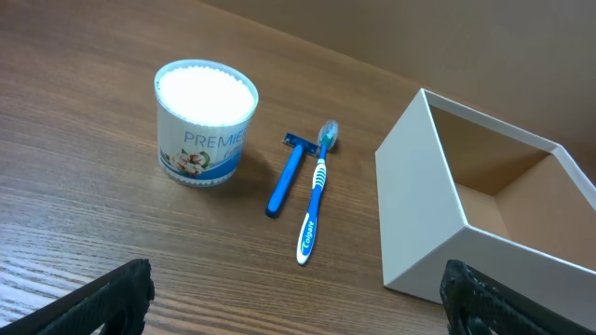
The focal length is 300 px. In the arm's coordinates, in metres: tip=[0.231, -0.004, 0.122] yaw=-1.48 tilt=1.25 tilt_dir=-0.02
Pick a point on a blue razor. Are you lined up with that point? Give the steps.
Blue razor: at (286, 172)
Spot straight below the gripper: below the picture
Gap right in the picture ≈ 0.029 m
Gap up in the picture ≈ 0.167 m
Picture right, in the arm's axes = (cos(yaw), sin(yaw)) = (cos(-1.48), sin(-1.48)) = (0.091, -0.996)
Picture up, in the arm's axes = (-sin(yaw), cos(yaw)) = (0.996, 0.091)
Move = gap right * picture right + gap up * picture up = 0.029 * (0.091, -0.996) + 0.167 * (0.996, 0.091) = (0.169, -0.014) m
New position = tip + move = (0.231, -0.004) + (0.169, -0.014) = (0.400, -0.018) m
Distance to move = sqrt(0.169^2 + (-0.014)^2) = 0.170 m
Lined up (within 0.02 m)? 0.170 >= 0.02, so no
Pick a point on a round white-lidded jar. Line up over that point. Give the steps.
Round white-lidded jar: at (206, 121)
Spot straight below the gripper: below the picture
Gap right in the picture ≈ -0.051 m
Gap up in the picture ≈ 0.137 m
Picture right, in the arm's axes = (cos(yaw), sin(yaw)) = (cos(-1.48), sin(-1.48)) = (0.091, -0.996)
Picture up, in the arm's axes = (-sin(yaw), cos(yaw)) = (0.996, 0.091)
Move = gap right * picture right + gap up * picture up = -0.051 * (0.091, -0.996) + 0.137 * (0.996, 0.091) = (0.132, 0.063) m
New position = tip + move = (0.231, -0.004) + (0.132, 0.063) = (0.363, 0.059) m
Distance to move = sqrt(0.132^2 + 0.063^2) = 0.146 m
Lined up before the move (within 0.02 m)? 0.146 >= 0.02, so no
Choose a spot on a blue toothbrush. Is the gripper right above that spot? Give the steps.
Blue toothbrush: at (315, 209)
Spot straight below the gripper: below the picture
Gap right in the picture ≈ 0.059 m
Gap up in the picture ≈ 0.130 m
Picture right, in the arm's axes = (cos(yaw), sin(yaw)) = (cos(-1.48), sin(-1.48)) = (0.091, -0.996)
Picture up, in the arm's axes = (-sin(yaw), cos(yaw)) = (0.996, 0.091)
Move = gap right * picture right + gap up * picture up = 0.059 * (0.091, -0.996) + 0.130 * (0.996, 0.091) = (0.135, -0.047) m
New position = tip + move = (0.231, -0.004) + (0.135, -0.047) = (0.366, -0.051) m
Distance to move = sqrt(0.135^2 + (-0.047)^2) = 0.143 m
Lined up (within 0.02 m)? 0.143 >= 0.02, so no
